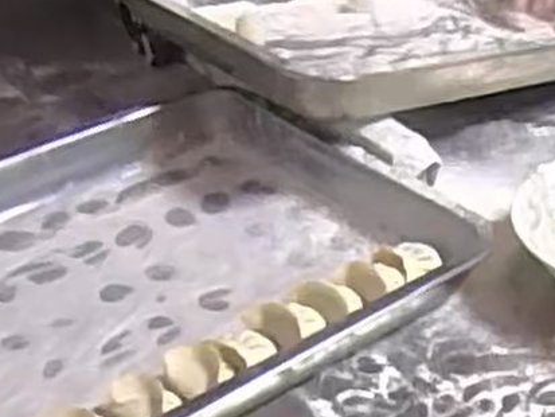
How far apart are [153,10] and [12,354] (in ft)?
1.162

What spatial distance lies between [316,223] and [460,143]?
0.168 metres

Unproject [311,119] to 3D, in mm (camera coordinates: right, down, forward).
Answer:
(25, -66, 757)

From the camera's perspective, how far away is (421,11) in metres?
1.076

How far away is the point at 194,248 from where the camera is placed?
0.747 meters

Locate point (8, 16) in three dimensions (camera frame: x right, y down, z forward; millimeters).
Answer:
(-373, -268, 1479)

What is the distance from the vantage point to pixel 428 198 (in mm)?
686

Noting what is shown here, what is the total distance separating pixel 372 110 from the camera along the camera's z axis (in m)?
0.736

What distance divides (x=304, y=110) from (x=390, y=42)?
0.748 feet

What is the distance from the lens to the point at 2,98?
1.020 m

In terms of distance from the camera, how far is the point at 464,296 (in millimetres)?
641

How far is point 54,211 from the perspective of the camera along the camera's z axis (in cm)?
80.1

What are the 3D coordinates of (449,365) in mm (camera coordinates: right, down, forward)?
(101, 92, 590)

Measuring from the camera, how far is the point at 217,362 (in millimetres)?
589

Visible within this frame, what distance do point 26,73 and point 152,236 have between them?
36.8cm

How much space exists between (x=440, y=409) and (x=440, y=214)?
0.155 m

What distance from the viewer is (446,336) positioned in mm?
616
